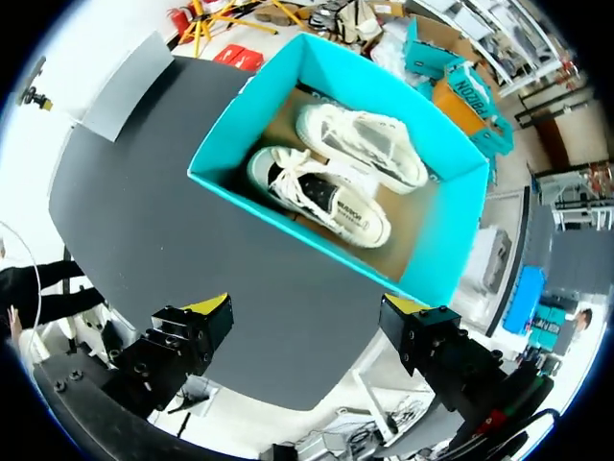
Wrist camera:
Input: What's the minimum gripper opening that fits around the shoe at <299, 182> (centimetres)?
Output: 7.7
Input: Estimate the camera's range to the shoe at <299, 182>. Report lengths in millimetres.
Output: 287
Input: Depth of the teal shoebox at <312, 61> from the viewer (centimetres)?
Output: 26.9
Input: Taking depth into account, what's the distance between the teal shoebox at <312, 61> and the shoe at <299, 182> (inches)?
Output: 9.1
